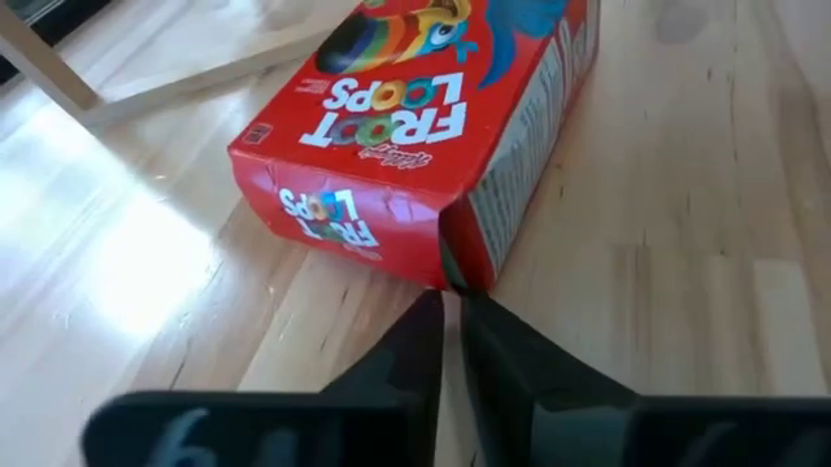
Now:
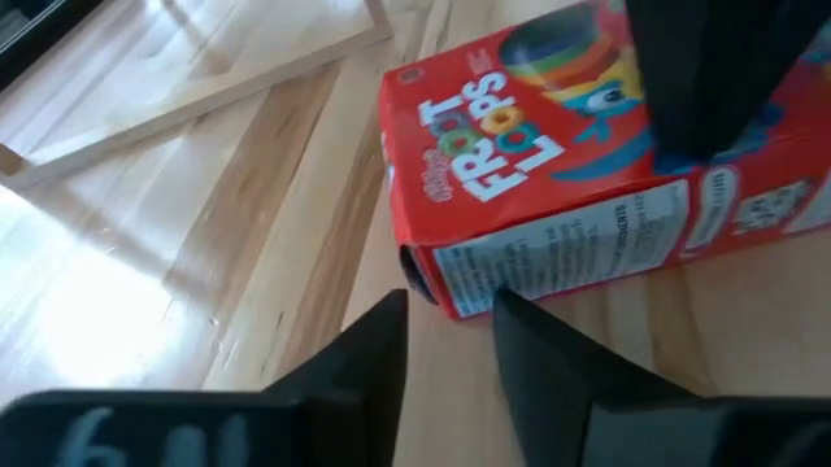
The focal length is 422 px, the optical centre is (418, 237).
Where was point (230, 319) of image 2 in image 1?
[288, 288]
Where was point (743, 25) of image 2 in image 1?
out of view
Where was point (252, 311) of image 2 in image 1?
[312, 283]
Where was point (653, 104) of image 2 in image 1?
moved
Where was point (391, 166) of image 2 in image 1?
moved
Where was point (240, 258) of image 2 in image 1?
hidden
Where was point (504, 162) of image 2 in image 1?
moved
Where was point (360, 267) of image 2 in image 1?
hidden
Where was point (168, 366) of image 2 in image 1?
[214, 331]
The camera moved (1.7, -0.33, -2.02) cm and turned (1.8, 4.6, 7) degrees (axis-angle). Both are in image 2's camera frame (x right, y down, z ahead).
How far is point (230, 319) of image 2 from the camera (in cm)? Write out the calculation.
Match in image 1: (288, 288)
Lens distortion: small
Corrected for the turn = (288, 288) rotated by (-1.8, -4.6, -7) degrees = (258, 321)
Parallax in x = 258 - 230 = 28 px
Pixels from centre = 258 - 418 = -160 px
Depth = (focal length · move right - pixels from centre · move ahead) / parallax = (422 · 1.7 - (-160) · (-2.02)) / 28 = (717.4 - 323.2) / 28 = 394.2 / 28 = 14.1 cm
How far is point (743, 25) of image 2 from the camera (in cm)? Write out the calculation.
Match in image 1: out of view, so can't triangulate
Depth by eye ≈ 6.9 cm
